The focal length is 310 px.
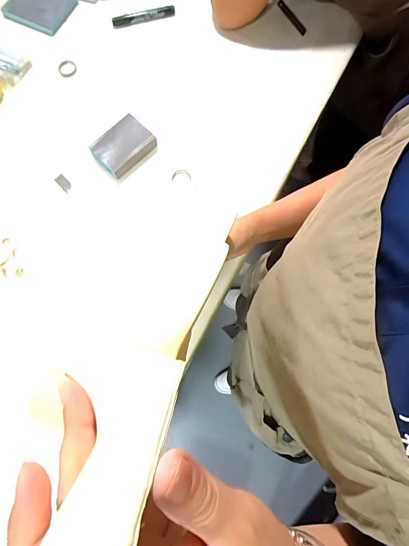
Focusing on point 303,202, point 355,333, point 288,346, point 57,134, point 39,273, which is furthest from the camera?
point 57,134

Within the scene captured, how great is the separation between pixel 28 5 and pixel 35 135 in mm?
286

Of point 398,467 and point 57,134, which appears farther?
point 57,134

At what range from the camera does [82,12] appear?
616 mm

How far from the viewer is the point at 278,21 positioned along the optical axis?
59.9 cm

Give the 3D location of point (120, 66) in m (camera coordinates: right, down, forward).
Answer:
(-0.169, -0.415, 0.622)

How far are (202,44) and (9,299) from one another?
0.604 metres

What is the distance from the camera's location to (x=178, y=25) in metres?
0.627

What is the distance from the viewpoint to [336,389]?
172mm

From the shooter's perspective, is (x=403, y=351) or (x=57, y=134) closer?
(x=403, y=351)

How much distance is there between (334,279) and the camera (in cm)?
19.1

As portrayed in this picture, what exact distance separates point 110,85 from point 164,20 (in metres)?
0.167

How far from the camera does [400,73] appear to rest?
0.665 meters

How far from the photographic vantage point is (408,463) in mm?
139

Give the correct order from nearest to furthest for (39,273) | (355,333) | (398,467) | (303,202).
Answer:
(398,467) → (355,333) → (303,202) → (39,273)

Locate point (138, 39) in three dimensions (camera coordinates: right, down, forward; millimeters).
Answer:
(-132, -468, 621)

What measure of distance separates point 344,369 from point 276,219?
0.944 feet

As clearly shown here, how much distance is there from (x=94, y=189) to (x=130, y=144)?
0.100m

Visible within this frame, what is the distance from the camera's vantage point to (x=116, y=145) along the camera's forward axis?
1.747ft

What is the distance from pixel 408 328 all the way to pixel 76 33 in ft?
2.464

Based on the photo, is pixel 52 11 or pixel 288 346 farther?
pixel 52 11

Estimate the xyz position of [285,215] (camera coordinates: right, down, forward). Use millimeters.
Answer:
(110, -78, 423)

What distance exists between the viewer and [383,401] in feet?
0.488
